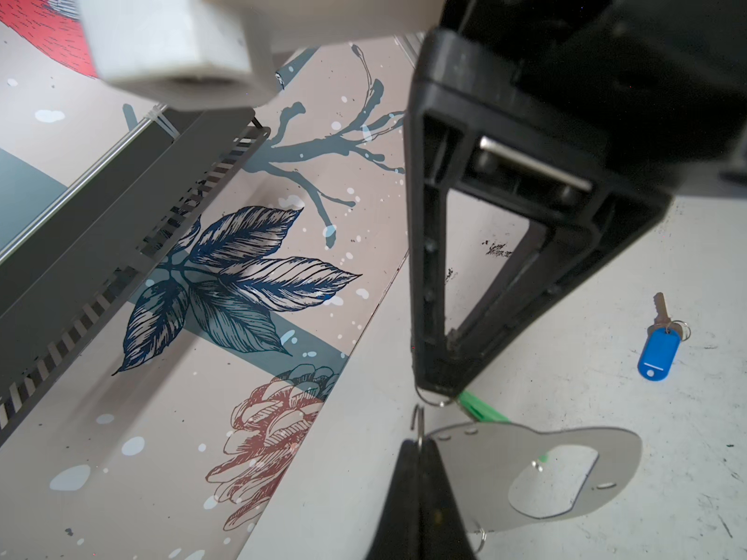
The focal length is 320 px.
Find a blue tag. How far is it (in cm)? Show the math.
Position in the image: (662, 345)
Opposite edges: (648, 380), (668, 330)
Size in the image = √((668 − 648)² + (380 − 330)²) = 54 px
True size ≈ 4.6 cm
Depth = focal length × true size ÷ size in the image = 320 × 4.6 ÷ 54 = 27.3 cm
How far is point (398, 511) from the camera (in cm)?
6.8
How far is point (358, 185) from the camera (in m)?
0.632
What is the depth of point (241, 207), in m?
0.506
